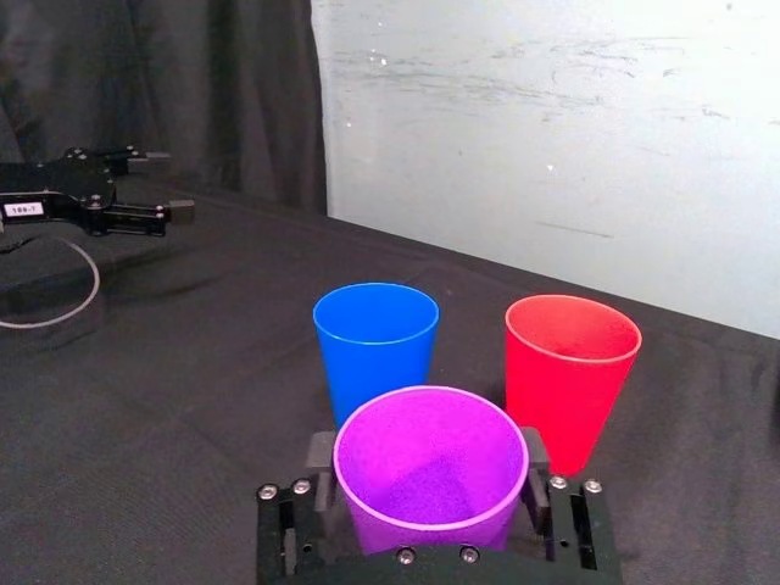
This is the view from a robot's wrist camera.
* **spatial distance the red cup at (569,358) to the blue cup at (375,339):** 0.118 meters
